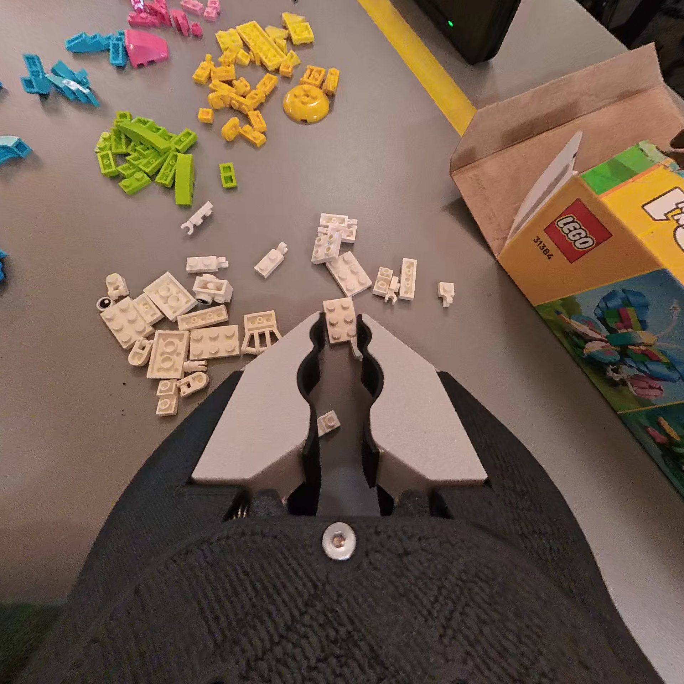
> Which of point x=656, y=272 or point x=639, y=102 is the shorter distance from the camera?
Point x=656, y=272
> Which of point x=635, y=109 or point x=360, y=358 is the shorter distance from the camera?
Point x=360, y=358
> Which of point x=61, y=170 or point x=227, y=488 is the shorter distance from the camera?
Point x=227, y=488
